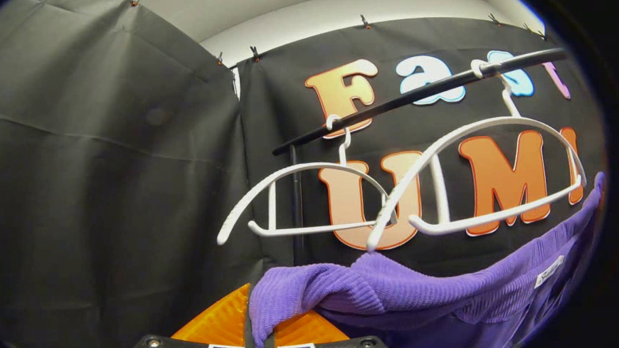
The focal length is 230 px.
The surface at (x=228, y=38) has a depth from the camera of 181 cm.
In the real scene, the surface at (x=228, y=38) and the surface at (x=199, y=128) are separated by 189 cm, point to point.
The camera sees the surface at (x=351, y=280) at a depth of 11 cm.
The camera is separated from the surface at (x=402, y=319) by 11 cm.
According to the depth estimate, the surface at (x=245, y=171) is 82 cm from the camera.
